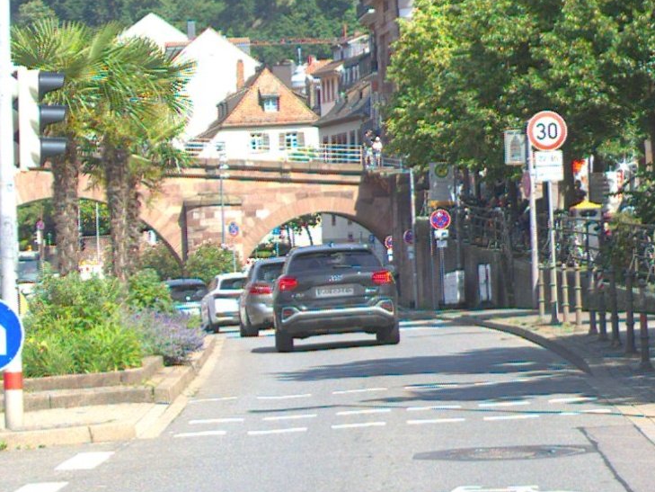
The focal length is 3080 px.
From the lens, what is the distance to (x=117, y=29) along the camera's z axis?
3606 cm

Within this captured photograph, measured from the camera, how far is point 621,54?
173 feet

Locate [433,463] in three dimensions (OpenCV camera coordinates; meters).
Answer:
(0.69, 1.41, 20.14)

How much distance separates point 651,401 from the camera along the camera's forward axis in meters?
26.1

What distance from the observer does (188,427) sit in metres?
26.1

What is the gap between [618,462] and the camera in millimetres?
19423

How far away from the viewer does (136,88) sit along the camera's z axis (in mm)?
35833

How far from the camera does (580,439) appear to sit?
71.0 ft

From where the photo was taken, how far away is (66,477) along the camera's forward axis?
67.5 feet

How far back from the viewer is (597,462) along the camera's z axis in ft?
64.1
